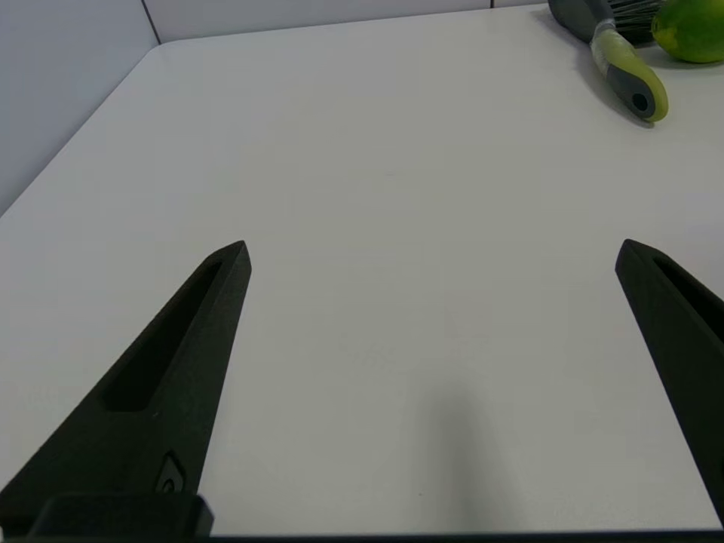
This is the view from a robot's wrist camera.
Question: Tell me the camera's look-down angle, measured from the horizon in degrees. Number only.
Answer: 42

